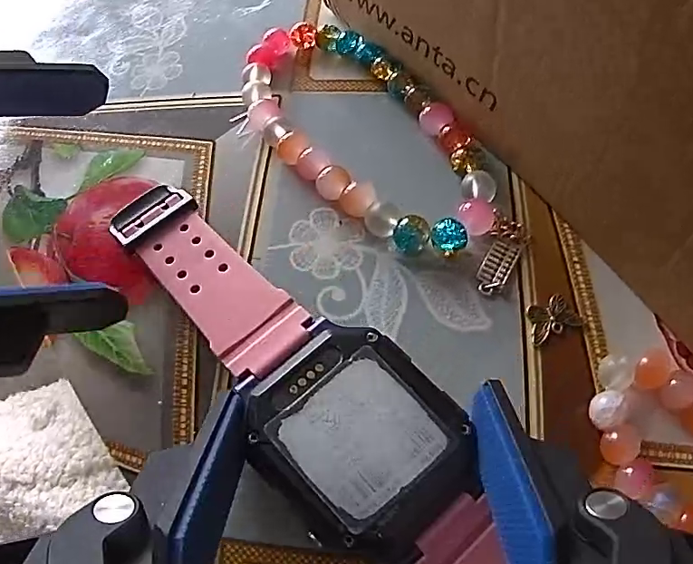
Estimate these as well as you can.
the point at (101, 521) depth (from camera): 7.0 cm
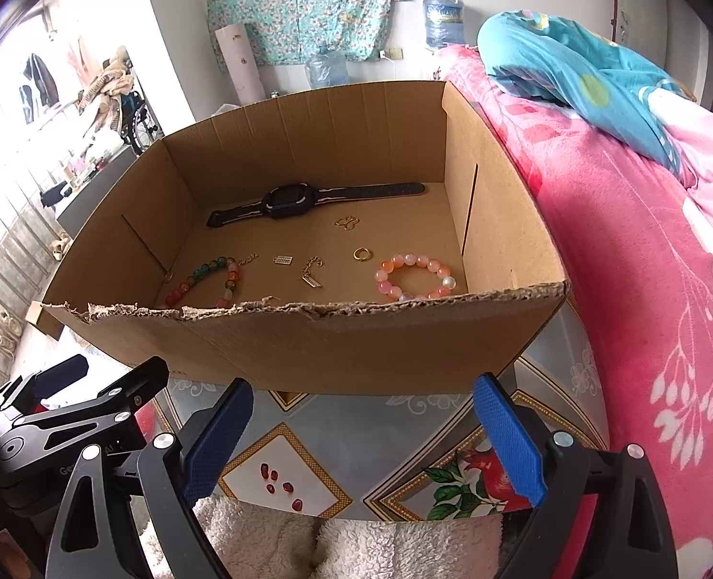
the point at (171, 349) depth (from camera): 13.2 cm
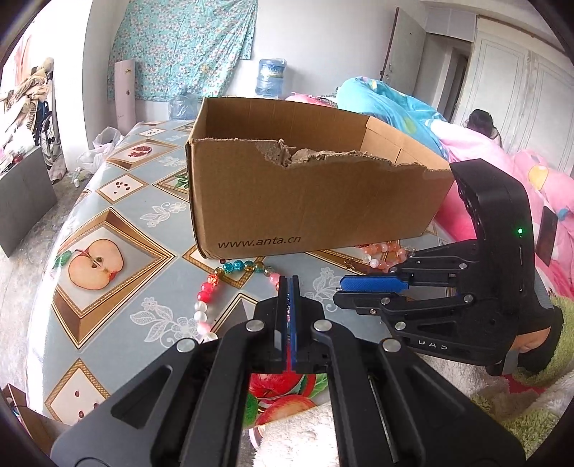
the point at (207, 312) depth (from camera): 15.8 cm
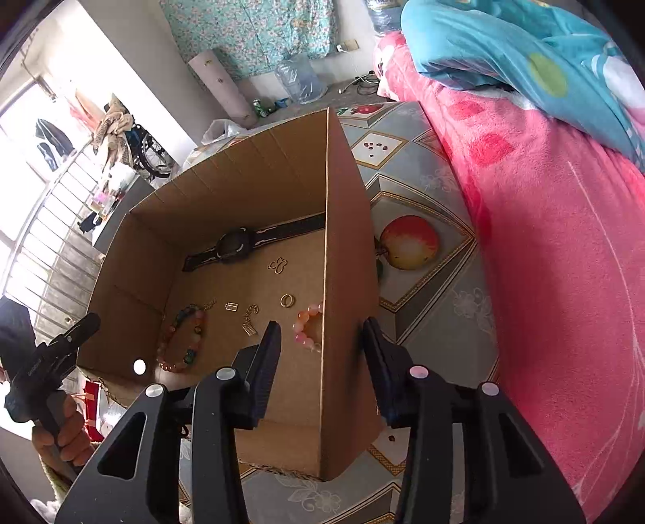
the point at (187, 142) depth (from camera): 149.1 cm
